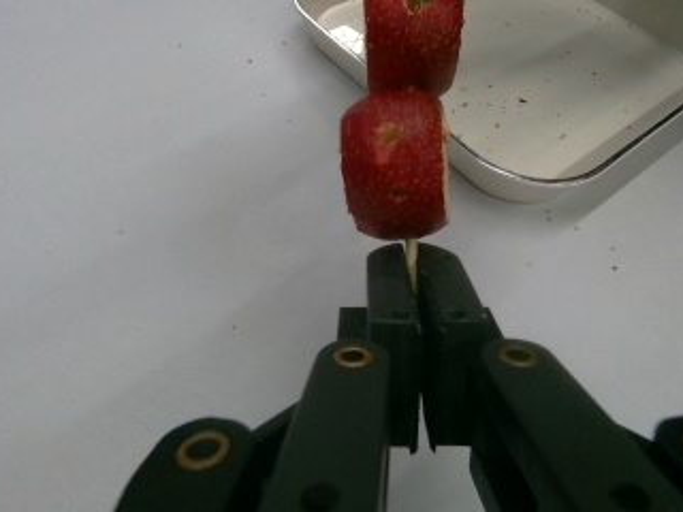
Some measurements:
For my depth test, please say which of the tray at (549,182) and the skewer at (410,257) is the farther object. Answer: It would be the tray.
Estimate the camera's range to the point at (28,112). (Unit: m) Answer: Depth: 0.179 metres.
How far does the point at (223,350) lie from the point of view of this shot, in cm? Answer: Maybe 13.1 centimetres.
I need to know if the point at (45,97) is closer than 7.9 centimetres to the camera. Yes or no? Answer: no
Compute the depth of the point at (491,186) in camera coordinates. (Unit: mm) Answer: Approximately 153 millimetres.
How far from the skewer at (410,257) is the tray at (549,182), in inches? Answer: The distance is about 2.8 inches.
